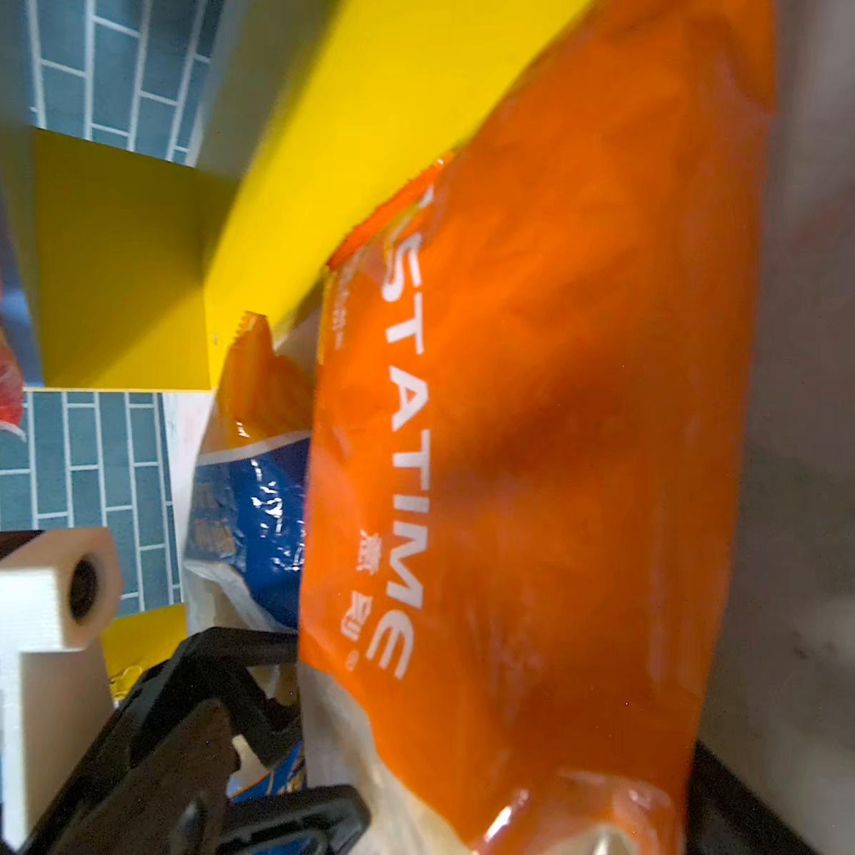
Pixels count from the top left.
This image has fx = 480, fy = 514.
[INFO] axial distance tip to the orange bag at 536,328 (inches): 1.0
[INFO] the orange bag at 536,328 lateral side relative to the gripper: right
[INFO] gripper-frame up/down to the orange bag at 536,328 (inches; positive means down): -2.6
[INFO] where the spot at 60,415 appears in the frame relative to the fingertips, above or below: above
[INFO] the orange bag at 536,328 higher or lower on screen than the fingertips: higher
